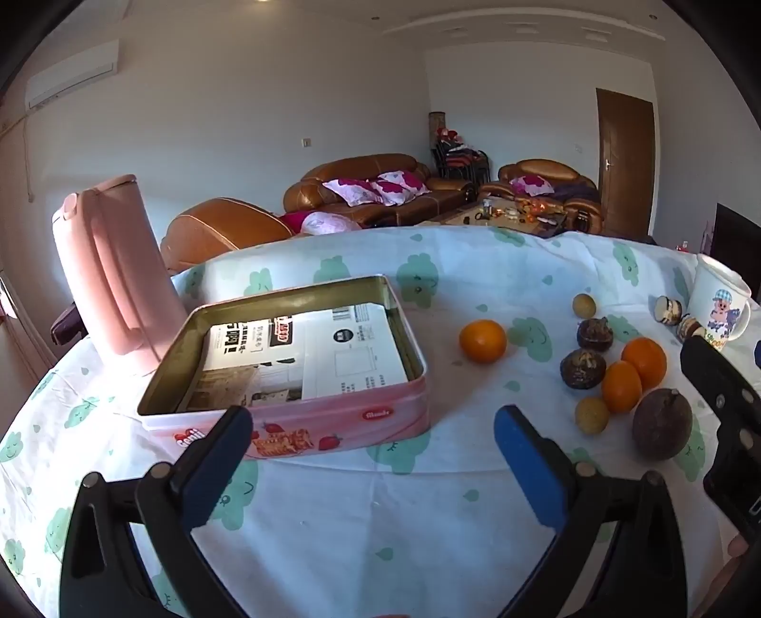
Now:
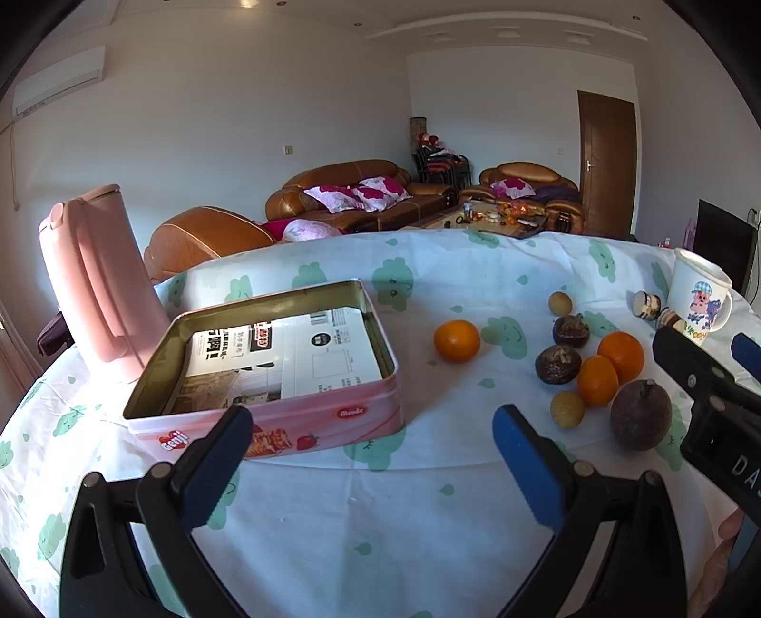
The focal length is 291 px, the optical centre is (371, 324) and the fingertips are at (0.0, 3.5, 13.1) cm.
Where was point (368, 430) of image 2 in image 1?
[393, 432]
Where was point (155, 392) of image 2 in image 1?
[171, 385]
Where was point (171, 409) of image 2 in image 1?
[187, 403]
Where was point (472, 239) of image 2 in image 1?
[498, 237]
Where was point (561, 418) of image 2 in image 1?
[585, 424]
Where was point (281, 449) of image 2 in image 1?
[303, 449]
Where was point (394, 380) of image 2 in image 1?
[423, 382]
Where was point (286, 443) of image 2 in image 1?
[307, 443]
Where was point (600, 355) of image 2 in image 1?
[625, 361]
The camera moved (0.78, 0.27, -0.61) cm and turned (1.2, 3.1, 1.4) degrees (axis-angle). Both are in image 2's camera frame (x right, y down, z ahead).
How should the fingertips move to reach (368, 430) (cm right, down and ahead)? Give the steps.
Same point in image 1: (393, 432)
Lens distortion: too large to triangulate
Depth ≈ 17.5 cm
Right of the camera ≈ -0.2 cm
Down from the camera ≈ 6.7 cm
From the fingertips = (right, down, depth) − fingertips = (-0.2, 6.7, 17.5) − (0.0, 3.5, 13.1) = (-0.2, 3.2, 4.4) cm
Between the fingers? no
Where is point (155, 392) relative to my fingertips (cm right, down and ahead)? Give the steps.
Same point in image 1: (171, 385)
Lens distortion: too large to triangulate
Depth ≈ 19.4 cm
Right of the camera ≈ -18.5 cm
Down from the camera ≈ 5.8 cm
From the fingertips = (right, down, depth) − fingertips = (-18.5, 5.8, 19.4) − (0.0, 3.5, 13.1) = (-18.5, 2.3, 6.3) cm
Between the fingers? no
